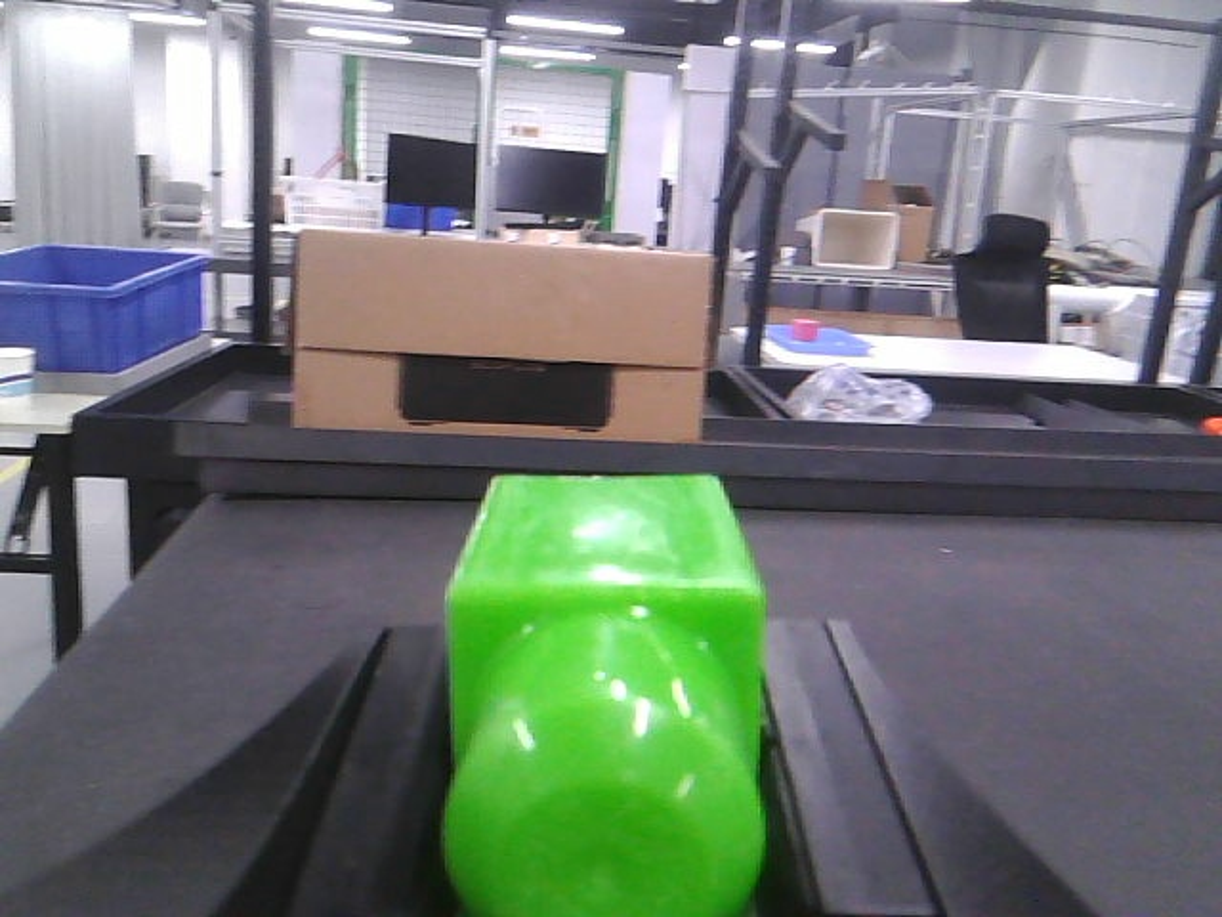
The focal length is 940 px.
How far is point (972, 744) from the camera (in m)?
0.648
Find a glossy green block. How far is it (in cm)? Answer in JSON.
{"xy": [602, 767], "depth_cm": 8.0}
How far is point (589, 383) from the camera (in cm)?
102.5
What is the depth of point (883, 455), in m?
1.058
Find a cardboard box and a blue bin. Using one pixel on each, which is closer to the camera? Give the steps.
Cardboard box: pixel (501, 352), depth ≈ 100.3 cm
Blue bin: pixel (96, 308), depth ≈ 143.5 cm
Comparison: 100.3 < 143.5
Closer: cardboard box
